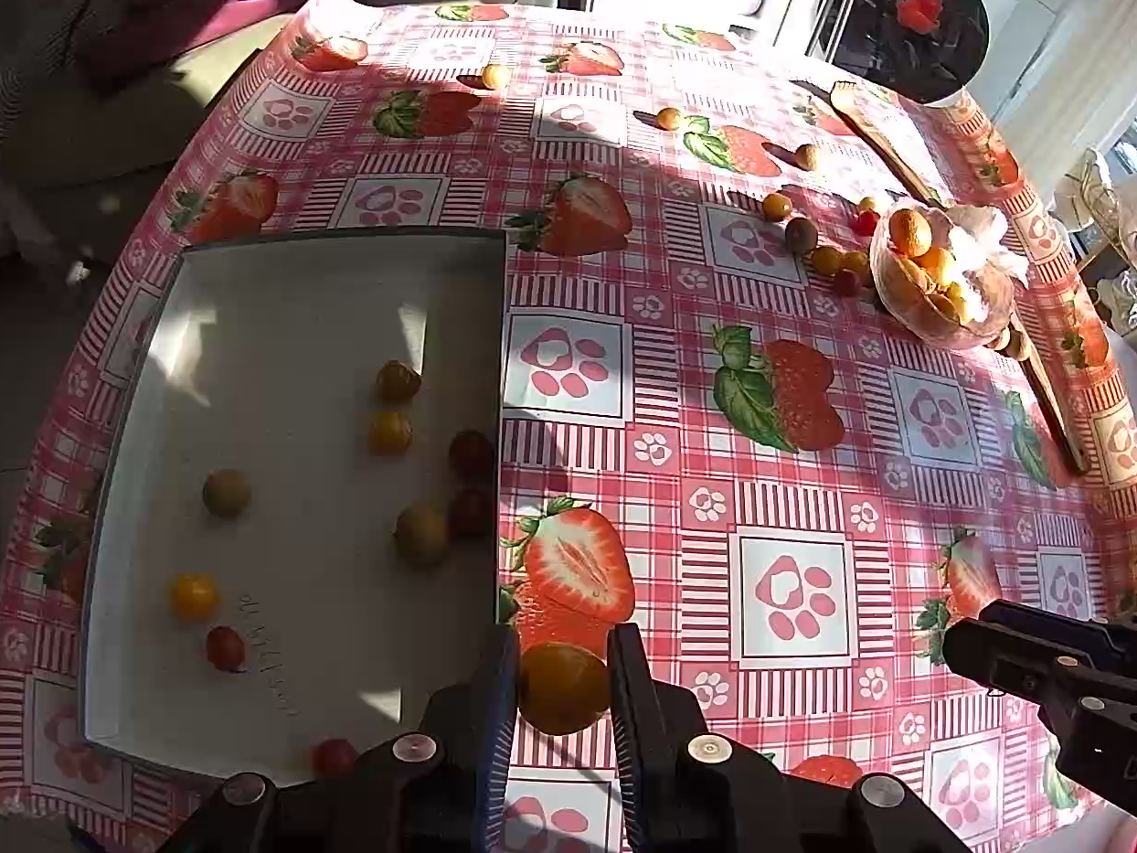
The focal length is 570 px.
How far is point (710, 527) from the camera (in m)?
0.28
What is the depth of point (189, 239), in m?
0.30
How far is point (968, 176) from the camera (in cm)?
44.4
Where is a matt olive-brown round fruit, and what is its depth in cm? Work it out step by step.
Pixel: (419, 525)
Opposite edges: (421, 503), (421, 567)
Size in pixels = 567 - 503 = 64 px
Real size ~ 2.8 cm
Depth = focal length * real size / size in pixels = 570 * 2.8 / 64 = 24.9 cm
